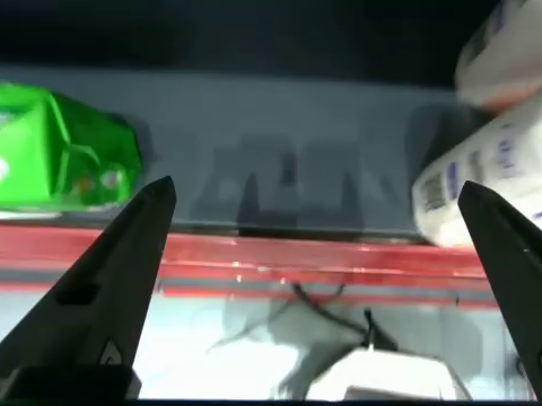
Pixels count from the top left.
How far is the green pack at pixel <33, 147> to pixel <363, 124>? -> 23.6 cm
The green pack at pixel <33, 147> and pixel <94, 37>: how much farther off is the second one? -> 13.7 cm
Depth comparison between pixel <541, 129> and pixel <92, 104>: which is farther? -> pixel <92, 104>
